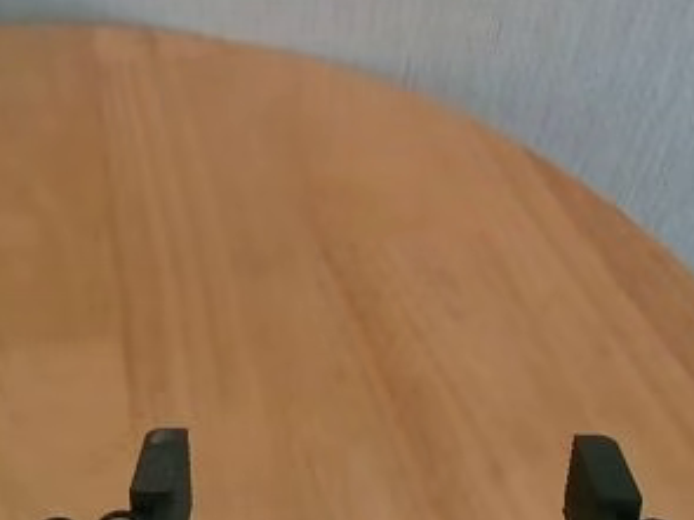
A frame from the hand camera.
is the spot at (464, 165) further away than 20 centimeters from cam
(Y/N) Y
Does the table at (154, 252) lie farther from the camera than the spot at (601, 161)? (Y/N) N
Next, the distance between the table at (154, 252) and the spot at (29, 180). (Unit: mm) 74 millimeters
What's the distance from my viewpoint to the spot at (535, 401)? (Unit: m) 0.324 meters.
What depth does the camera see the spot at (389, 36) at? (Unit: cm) 47.9 centimeters.
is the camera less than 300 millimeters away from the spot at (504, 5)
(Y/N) N
